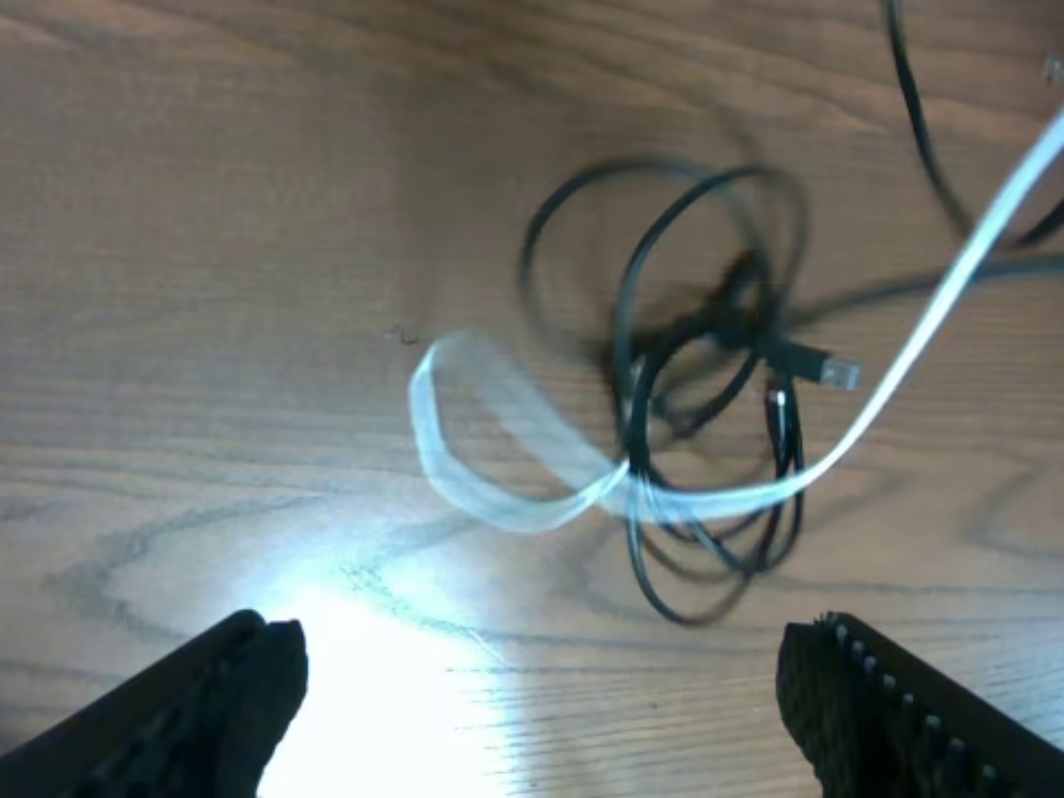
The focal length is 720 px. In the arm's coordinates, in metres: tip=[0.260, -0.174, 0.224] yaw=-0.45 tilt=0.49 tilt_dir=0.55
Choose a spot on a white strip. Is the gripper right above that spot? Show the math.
White strip: at (459, 353)
Where the gripper would land: (401, 449)
Offset right in the image ≈ 0.026 m
Offset up in the image ≈ 0.043 m
Image right, in the arm's axes = (cos(yaw), sin(yaw)) = (cos(-0.45), sin(-0.45)) = (0.900, -0.435)
Image up, in the arm's axes = (-sin(yaw), cos(yaw)) = (0.435, 0.900)
Move = offset right · image right + offset up · image up = 0.026 · (0.900, -0.435) + 0.043 · (0.435, 0.900) = (0.042, 0.027) m
New position = tip + move = (0.260, -0.174) + (0.042, 0.027) = (0.302, -0.147) m
Distance to move = √(0.042² + 0.027²) = 0.050 m
Lined up (within 0.02 m)? 0.050 ≥ 0.02, so no
